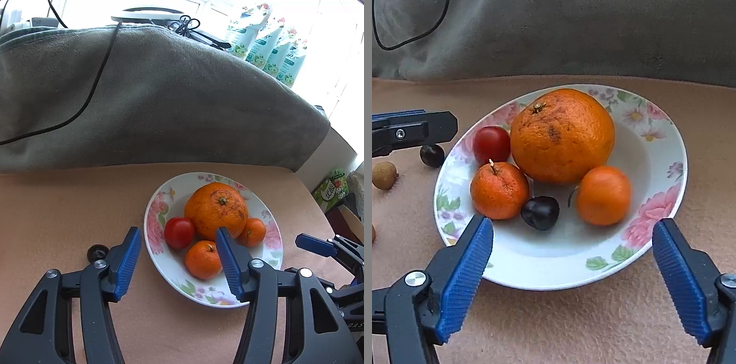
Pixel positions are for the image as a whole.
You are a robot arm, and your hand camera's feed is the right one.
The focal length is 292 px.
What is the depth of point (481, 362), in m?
0.13
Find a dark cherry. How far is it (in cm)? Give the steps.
Position in the image: (540, 212)
Edge pixels: (525, 204), (557, 220)
Size in pixels = √((557 - 525)² + (220 - 204)²) = 36 px
Physical size ≈ 2.3 cm
Distance = focal length · physical size / size in pixels = 292 · 2.3 / 36 = 18.7 cm
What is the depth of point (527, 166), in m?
0.19
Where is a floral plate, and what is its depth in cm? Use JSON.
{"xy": [663, 173], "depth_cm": 17.9}
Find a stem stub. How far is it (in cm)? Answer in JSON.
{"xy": [492, 166], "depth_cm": 18.9}
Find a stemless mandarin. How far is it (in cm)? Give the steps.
Position in the image: (603, 195)
Edge pixels: (603, 166), (603, 226)
Size in pixels = 226 - 166 = 60 px
Physical size ≈ 3.6 cm
Distance = focal length · physical size / size in pixels = 292 · 3.6 / 60 = 17.5 cm
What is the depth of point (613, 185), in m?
0.17
